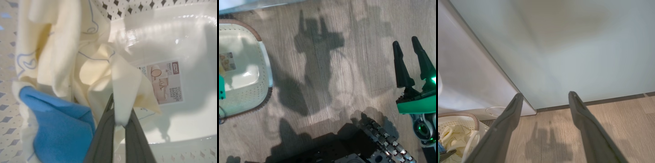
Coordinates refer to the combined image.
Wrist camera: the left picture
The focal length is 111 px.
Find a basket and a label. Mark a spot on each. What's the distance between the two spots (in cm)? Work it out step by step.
Basket: pixel (213, 109), depth ≈ 14.9 cm
Label: pixel (165, 83), depth ≈ 14.8 cm
Offset across the image ≈ 7.8 cm
Depth offset = 14.9 − 14.8 = 0.1 cm
Distance = √(offset across the image² + depth offset²) = √(7.8² + 0.1²) = 7.8 cm
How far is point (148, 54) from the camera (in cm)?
14.6
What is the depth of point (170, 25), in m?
0.131
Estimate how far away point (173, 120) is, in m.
0.154
